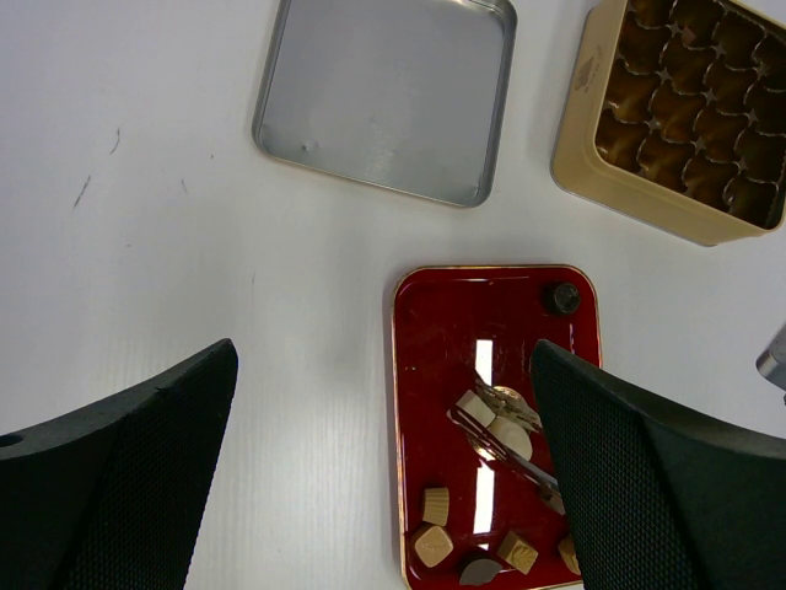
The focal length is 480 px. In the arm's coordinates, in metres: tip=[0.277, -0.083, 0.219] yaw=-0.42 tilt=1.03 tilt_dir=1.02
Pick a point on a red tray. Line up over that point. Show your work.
Red tray: at (446, 307)
Spot straight below the gripper: (324, 362)
Error right in the image: about 0.091 m
Error up in the image: about 0.041 m
Image right, in the arm's axes = (cos(yaw), sin(yaw)) = (cos(-0.42), sin(-0.42)) = (0.913, -0.408)
Image up, in the arm's axes = (-sin(yaw), cos(yaw)) = (0.408, 0.913)
Move = error right * image right + error up * image up = 0.091 * (0.913, -0.408) + 0.041 * (0.408, 0.913) = (0.100, 0.000) m
New position = tip + move = (0.277, -0.083) + (0.100, 0.000) = (0.377, -0.083) m
Length of the move = sqrt(0.100^2 + 0.000^2) = 0.100 m
Already lined up (within 0.02 m)? 0.100 >= 0.02, so no
